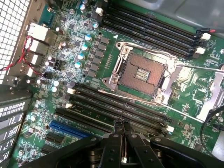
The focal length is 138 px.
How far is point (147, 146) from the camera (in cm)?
8.9
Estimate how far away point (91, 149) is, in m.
0.095
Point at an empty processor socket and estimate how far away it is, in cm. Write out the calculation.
Position in the image: (142, 74)
Edge pixels: (123, 67), (161, 80)
Size in the image = √((161 - 123)² + (80 - 67)²) = 40 px
Real size ≈ 5.8 cm
Distance = focal length × real size / size in the image = 138 × 5.8 / 40 = 20.0 cm
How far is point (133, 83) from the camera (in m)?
0.201
